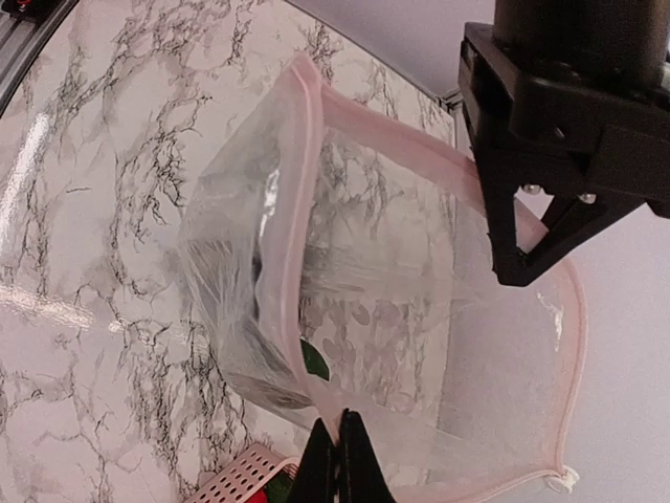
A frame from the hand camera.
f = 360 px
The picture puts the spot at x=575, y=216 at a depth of 116 millimetres.
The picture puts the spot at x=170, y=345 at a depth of 336 millimetres.
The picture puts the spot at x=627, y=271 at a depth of 391 millimetres.
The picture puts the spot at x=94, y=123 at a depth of 317 millimetres.
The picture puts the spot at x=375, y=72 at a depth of 594 millimetres.
